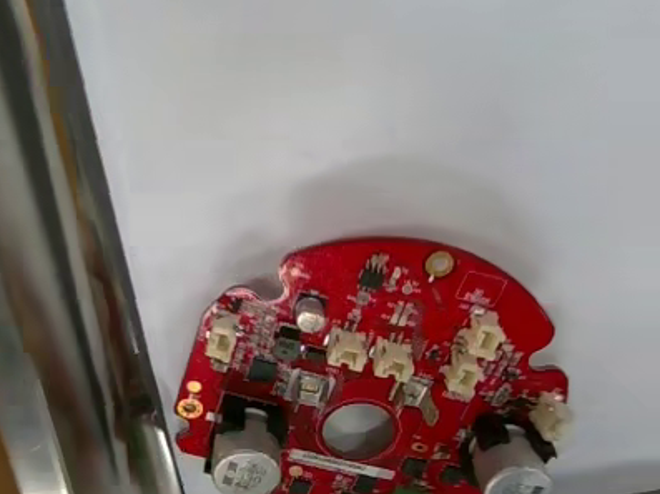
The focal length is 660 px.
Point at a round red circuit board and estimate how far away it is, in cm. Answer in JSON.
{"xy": [371, 380], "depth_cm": 15.5}
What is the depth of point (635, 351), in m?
0.168
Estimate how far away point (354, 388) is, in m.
0.157
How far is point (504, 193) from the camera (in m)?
0.155
